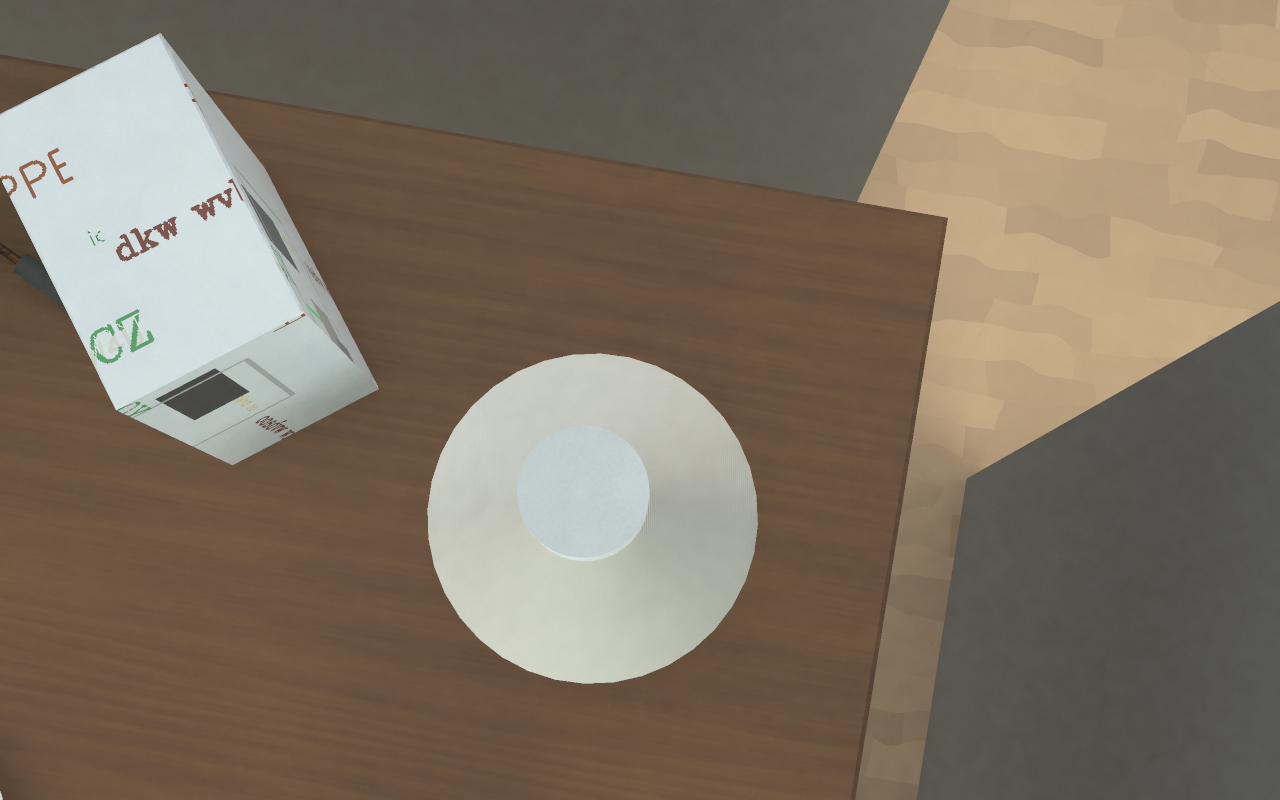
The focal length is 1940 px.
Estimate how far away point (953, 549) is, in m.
1.667
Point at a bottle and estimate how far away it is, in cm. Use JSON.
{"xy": [592, 518], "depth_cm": 43.8}
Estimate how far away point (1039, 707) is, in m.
1.204
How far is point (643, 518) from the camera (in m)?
0.438
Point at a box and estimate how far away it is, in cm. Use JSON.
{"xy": [177, 257], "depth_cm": 59.2}
